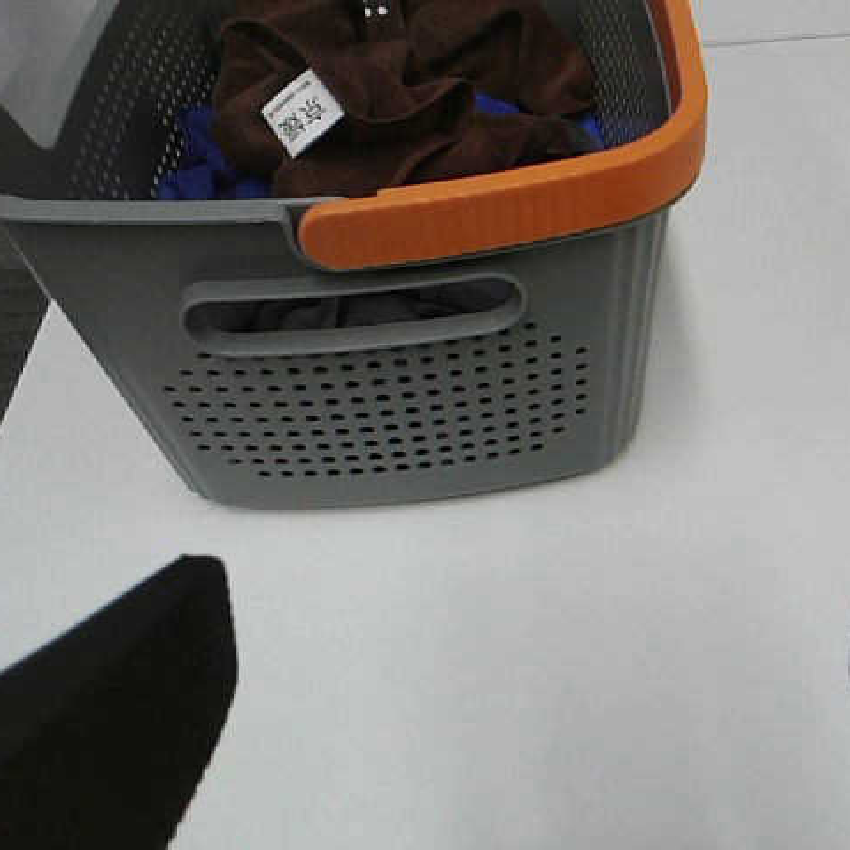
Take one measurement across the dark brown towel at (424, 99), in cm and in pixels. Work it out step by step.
True size ~ 22.1 cm
Opposite edges: (213, 99), (594, 99)
Apparent size = 594 - 213 = 381 px
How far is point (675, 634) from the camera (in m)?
0.38
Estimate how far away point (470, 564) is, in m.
0.41
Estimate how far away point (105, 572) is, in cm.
41.0
